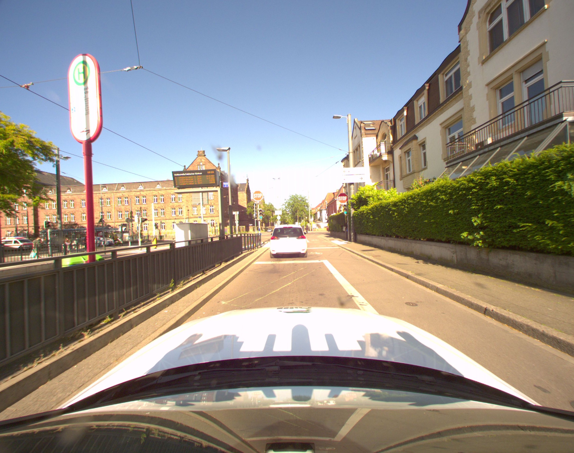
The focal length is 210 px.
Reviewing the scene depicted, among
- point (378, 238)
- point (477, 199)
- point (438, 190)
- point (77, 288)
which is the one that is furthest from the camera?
point (378, 238)

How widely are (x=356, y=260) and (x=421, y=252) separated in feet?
7.86

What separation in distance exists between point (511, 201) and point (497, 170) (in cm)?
81

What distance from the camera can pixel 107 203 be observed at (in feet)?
196

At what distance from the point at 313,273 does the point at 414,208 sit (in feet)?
15.3

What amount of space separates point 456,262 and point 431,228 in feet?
4.36

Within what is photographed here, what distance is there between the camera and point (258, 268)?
8019 mm

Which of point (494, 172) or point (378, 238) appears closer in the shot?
point (494, 172)

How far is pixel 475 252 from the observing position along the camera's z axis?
18.5 feet

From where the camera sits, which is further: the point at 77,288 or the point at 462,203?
the point at 462,203

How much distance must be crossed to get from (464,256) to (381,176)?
19153mm

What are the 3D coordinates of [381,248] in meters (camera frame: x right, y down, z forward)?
(4.92, 1.23, 11.71)

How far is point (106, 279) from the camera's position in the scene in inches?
113

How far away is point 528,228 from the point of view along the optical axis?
4.19 m

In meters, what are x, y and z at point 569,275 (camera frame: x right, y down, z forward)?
(4.82, 0.85, 3.72)

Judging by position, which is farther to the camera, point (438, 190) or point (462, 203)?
point (438, 190)

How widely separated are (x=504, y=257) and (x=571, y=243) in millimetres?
1327

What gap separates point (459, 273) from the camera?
5.56 metres

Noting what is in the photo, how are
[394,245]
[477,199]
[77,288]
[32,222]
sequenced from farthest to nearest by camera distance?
[32,222] > [394,245] > [477,199] > [77,288]

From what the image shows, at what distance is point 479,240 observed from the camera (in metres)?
5.18

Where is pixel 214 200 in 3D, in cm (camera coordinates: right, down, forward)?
(-2057, -664, 5794)

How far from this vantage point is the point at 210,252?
635 cm

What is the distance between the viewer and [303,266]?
323 inches
